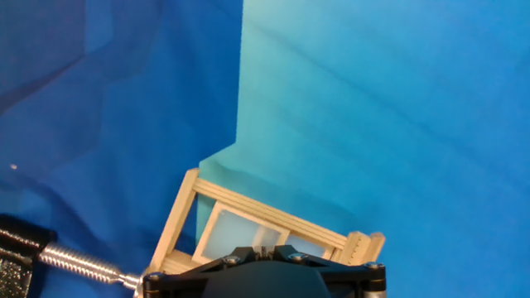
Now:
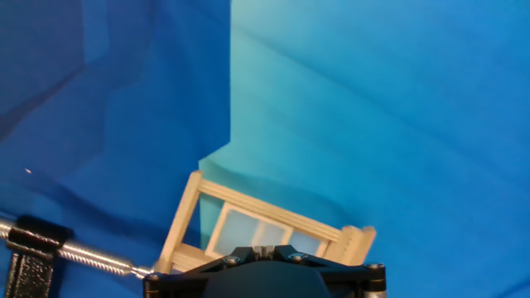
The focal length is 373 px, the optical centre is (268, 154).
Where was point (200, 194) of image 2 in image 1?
[197, 194]
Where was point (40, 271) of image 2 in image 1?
[17, 278]
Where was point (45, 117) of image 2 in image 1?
[31, 109]
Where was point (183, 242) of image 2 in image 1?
[176, 247]
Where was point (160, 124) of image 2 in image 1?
[156, 119]
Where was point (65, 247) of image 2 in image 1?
[46, 250]
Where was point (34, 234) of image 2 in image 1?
[12, 235]
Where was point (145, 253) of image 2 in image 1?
[133, 261]
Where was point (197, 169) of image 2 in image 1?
[194, 168]
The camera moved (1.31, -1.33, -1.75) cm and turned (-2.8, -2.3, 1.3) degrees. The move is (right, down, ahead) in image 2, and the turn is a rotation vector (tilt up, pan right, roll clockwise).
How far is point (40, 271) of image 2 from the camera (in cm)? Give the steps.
Match in image 1: (17, 278)
Lens distortion: small
Corrected for the turn = (17, 278) rotated by (2.8, 2.3, -1.3) degrees = (44, 260)
Parallax in y = 260 - 271 = -11 px
Pixels from centre = 260 - 154 = 106 px
Depth = (focal length · move down - pixels from centre · move ahead) / parallax = (373 · (-1.33) - 106 · (-1.75)) / (-11) = (-496.09 - (-185.5)) / (-11) = -310.59 / (-11) = 28.2 cm
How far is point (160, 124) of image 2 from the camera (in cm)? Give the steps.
Match in image 1: (156, 119)
Lens distortion: small
Corrected for the turn = (156, 119) rotated by (2.8, 2.3, -1.3) degrees = (171, 103)
Parallax in y = 103 - 124 = -21 px
Pixels from centre = 103 - 154 = -51 px
Depth = (focal length · move down - pixels from centre · move ahead) / parallax = (373 · (-1.33) - (-51) · (-1.75)) / (-21) = (-496.09 - 89.25) / (-21) = -585.34 / (-21) = 27.9 cm
